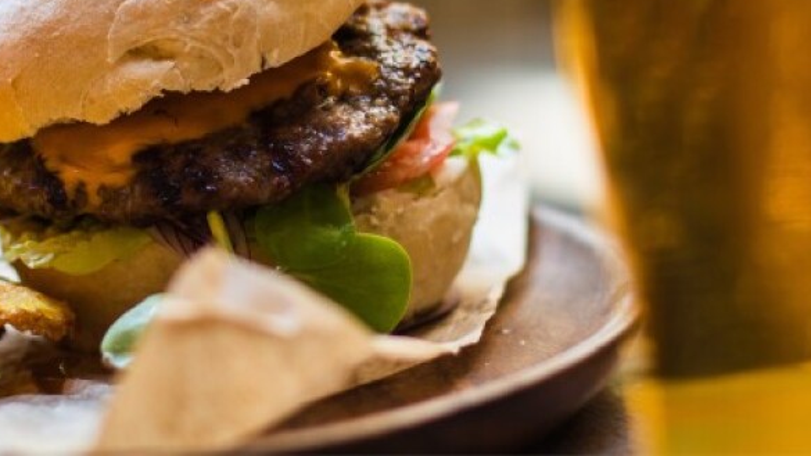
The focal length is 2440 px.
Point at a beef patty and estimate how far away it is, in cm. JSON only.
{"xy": [250, 144], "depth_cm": 52.8}
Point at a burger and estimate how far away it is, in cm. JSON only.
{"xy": [207, 86], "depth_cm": 51.8}
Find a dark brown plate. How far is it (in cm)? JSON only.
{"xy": [498, 367], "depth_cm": 52.3}
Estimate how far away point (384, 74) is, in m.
0.548
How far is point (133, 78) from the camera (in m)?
0.518
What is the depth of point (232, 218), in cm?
53.6
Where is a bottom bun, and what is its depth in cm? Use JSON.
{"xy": [373, 214], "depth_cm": 54.2}
